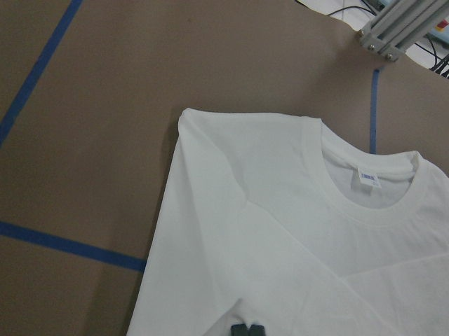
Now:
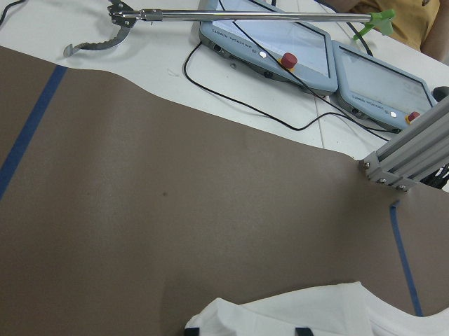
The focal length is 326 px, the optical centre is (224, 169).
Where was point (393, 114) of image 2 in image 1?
hidden
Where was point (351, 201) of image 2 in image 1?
[339, 61]
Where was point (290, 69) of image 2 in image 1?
out of view
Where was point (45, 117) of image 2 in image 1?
out of view
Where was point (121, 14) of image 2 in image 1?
out of view
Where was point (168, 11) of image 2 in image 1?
out of view
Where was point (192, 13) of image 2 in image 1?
out of view
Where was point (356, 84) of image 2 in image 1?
out of view
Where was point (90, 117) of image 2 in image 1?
out of view
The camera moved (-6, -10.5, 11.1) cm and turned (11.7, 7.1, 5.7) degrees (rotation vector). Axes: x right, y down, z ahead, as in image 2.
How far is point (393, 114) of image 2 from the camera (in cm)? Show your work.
In image 1: hidden, so can't triangulate
Depth by eye ≈ 68.8 cm
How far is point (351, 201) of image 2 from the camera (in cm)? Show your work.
In image 1: (339, 61)
Lens distortion: small
Without the rotation = (339, 61) rotated by (-11.7, -7.1, -5.7) degrees = (284, 125)
Shift in y = 125 - 201 = -76 px
Pixels from centre = 125 - 169 = -44 px
Depth = (focal length * move down - pixels from centre * move ahead) / shift = (326 * (-10.5) - (-44) * 11.1) / (-76) = (-3423 - (-488.4)) / (-76) = -2934.6 / (-76) = 38.6 cm
